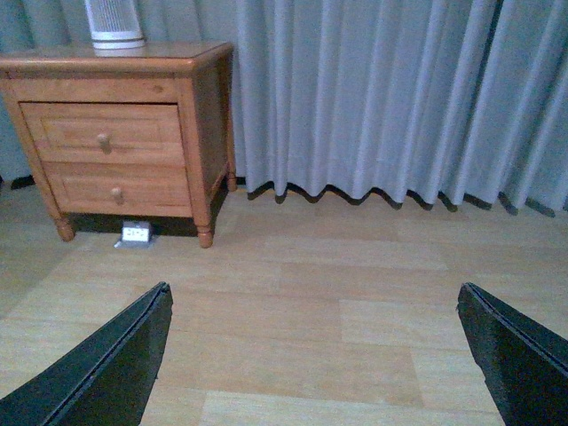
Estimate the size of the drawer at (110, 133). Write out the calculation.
Physical span ≈ 36.6 cm
Opposite edges: (30, 132), (180, 135)
Span in pixels = sqrt((180 - 30)^2 + (135 - 132)^2) = 150 px
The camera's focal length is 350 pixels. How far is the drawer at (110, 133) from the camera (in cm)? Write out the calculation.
Distance from the camera = focal length * physical span / span in pixels = 350 * 36.6 / 150 = 85.4 cm
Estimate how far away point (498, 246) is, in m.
1.03
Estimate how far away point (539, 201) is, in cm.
117.6
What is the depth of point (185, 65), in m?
0.73
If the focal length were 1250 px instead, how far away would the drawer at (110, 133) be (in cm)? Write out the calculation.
Distance from the camera = focal length * physical span / span in pixels = 1250 * 36.6 / 150 = 305.0 cm
